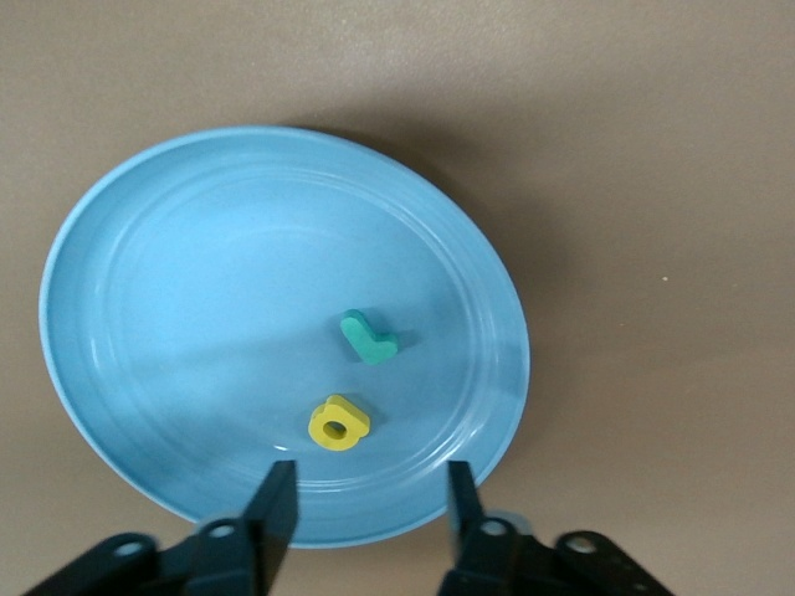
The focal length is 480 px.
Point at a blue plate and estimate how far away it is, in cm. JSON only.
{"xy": [162, 322], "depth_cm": 20.9}
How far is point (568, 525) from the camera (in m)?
0.258
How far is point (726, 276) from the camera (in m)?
0.198
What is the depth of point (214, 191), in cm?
18.2
